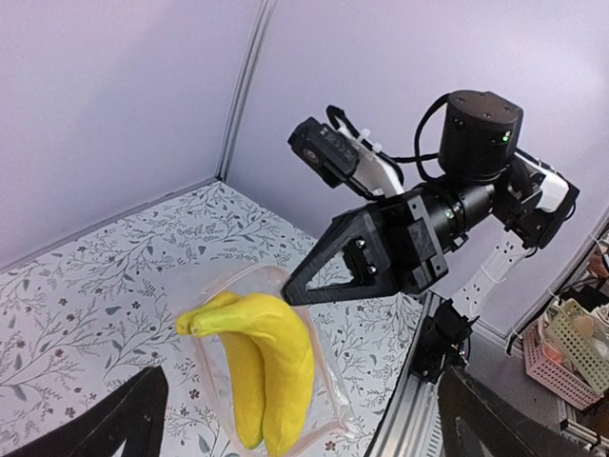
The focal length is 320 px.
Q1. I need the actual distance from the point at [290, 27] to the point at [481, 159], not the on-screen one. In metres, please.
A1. Around 0.752m.

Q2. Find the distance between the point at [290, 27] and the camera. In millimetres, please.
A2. I'd estimate 768mm.

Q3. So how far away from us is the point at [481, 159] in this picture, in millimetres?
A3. Depth: 216mm.

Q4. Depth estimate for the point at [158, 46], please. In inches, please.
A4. About 22.5in from the camera.

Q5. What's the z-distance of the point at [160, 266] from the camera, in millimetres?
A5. Depth: 627mm.

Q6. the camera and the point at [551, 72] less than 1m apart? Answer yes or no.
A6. yes

